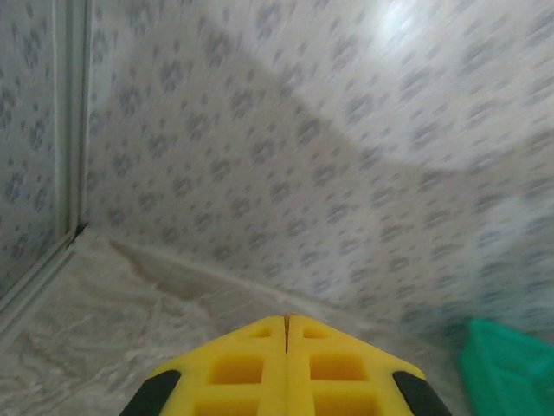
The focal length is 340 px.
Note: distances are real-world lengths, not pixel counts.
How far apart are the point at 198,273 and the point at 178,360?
0.669 metres

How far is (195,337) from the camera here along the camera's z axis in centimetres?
59.8

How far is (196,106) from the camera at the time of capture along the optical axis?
55.1 centimetres

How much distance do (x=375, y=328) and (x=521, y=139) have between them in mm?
481

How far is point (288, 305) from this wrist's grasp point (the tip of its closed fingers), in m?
0.662

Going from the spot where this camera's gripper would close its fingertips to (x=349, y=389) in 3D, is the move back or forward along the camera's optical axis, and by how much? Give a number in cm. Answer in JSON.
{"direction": "back", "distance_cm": 3.5}

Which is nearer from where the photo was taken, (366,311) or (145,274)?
(145,274)

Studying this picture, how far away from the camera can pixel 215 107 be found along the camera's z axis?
1.798 feet

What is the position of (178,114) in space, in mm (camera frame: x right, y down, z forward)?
(-170, -155, 561)

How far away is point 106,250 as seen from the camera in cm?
66.7

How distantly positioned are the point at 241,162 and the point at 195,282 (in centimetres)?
26.8

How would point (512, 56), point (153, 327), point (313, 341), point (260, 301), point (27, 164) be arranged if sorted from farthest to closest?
1. point (260, 301)
2. point (153, 327)
3. point (27, 164)
4. point (512, 56)
5. point (313, 341)

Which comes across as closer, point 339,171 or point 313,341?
point 313,341

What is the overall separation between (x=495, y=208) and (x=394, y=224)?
7.08 inches

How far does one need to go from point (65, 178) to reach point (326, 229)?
498 millimetres

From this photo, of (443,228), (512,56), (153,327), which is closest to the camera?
(512,56)

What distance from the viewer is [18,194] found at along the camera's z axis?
519 millimetres

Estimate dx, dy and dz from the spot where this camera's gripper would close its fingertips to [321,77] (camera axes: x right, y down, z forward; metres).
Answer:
(0.059, -0.232, 0.417)

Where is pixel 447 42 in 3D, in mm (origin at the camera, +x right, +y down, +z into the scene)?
(233, -231, 470)

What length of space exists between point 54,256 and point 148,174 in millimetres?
230

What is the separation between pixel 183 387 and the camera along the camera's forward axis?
58 millimetres

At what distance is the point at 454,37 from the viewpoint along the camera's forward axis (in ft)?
1.527

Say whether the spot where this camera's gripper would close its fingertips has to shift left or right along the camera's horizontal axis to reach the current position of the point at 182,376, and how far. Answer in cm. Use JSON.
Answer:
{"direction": "left", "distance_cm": 1.9}

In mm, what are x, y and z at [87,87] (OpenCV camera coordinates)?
(-312, -196, 543)

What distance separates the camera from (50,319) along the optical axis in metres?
0.532

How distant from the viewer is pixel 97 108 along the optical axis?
56.6 cm
